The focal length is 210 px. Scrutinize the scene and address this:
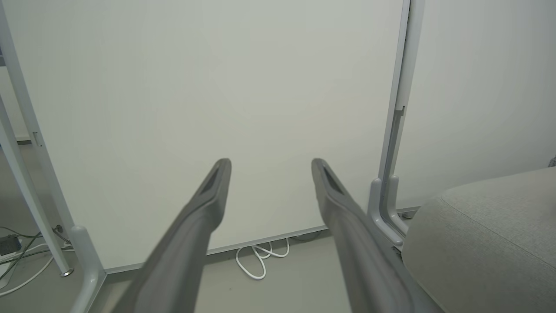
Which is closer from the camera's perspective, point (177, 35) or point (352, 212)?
point (352, 212)

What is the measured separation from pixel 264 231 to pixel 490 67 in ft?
3.398

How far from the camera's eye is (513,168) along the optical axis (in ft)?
3.316

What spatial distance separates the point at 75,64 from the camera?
1.473 ft

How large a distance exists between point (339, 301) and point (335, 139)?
483 millimetres

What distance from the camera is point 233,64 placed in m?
0.538

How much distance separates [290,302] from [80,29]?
2.831 ft

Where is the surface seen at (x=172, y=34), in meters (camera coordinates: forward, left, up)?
(0.482, 0.246, 0.267)

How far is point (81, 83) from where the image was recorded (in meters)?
0.464

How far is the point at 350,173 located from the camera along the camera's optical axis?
2.457 feet

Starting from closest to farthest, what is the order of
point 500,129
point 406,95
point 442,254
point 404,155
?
point 442,254
point 406,95
point 404,155
point 500,129

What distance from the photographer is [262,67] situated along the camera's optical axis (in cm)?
55.8

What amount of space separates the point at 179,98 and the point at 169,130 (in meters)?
0.087

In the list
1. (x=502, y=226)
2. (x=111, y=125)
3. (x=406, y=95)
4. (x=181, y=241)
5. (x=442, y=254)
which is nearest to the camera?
(x=181, y=241)

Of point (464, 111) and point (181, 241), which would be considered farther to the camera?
point (464, 111)

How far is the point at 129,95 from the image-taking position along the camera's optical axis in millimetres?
498

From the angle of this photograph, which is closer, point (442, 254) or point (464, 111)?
point (442, 254)

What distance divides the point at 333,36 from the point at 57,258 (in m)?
1.142

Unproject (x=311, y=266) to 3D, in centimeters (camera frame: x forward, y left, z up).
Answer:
(71.8, -11.4, -40.1)

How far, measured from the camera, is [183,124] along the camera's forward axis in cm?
55.1

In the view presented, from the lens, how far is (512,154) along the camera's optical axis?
97.4 centimetres

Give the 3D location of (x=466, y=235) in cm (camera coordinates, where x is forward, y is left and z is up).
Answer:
(41.2, -38.3, -17.6)

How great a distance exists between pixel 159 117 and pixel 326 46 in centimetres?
48.5
